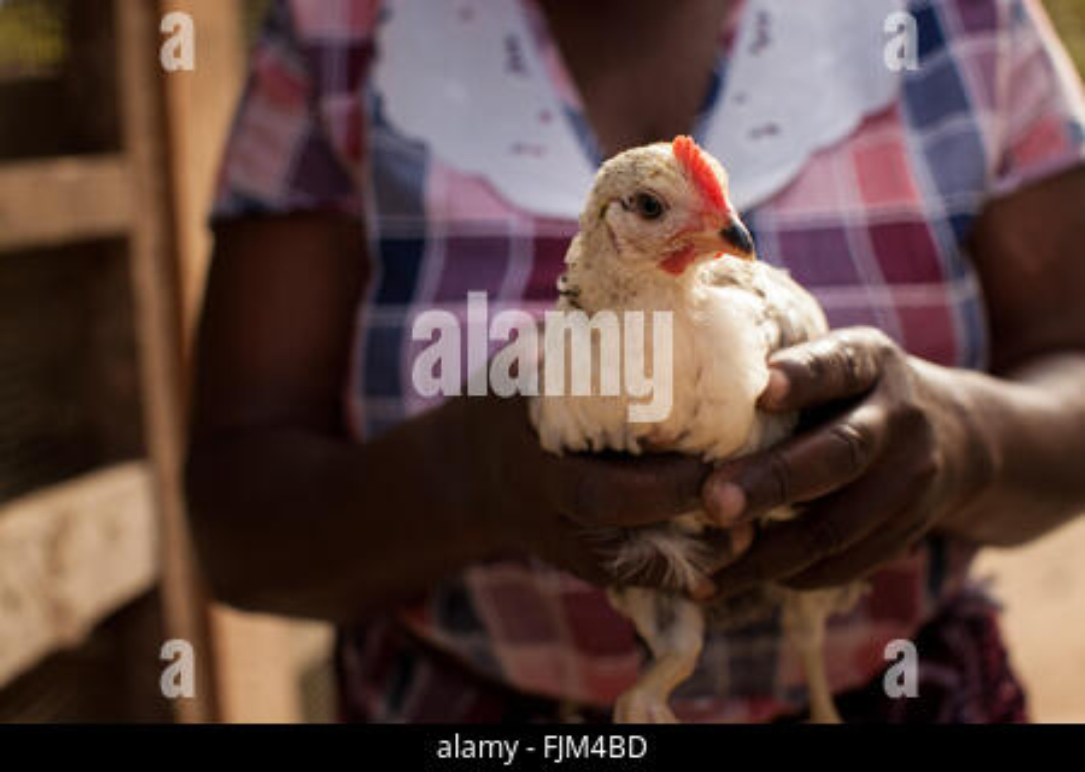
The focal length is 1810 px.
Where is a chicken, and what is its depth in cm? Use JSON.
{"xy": [710, 408], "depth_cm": 72.4}
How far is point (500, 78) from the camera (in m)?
0.91
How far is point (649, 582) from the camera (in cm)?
75.7
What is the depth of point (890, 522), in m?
0.78
